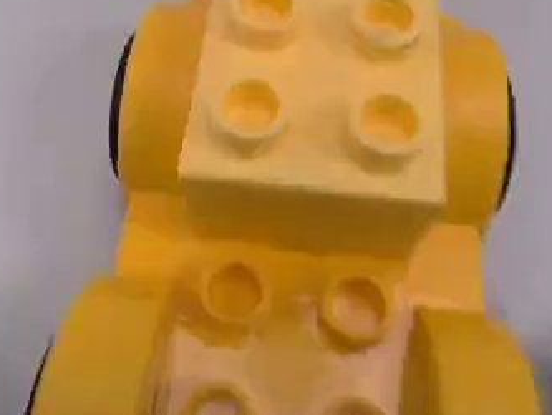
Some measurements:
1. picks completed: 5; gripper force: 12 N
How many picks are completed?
5 picks have been completed.
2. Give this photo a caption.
A close-up from above of a yellow studded toy vehicle on a pale grey surface.
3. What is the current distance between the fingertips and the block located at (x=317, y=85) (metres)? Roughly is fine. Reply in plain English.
Straight-line range from the fingertips to the block located at (x=317, y=85): 0.04 m.
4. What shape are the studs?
The studs are round, hollow cylinders.
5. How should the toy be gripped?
Close the gripper gently on opposite sides of the body, keeping clear of the wheels so it doesn't roll away.
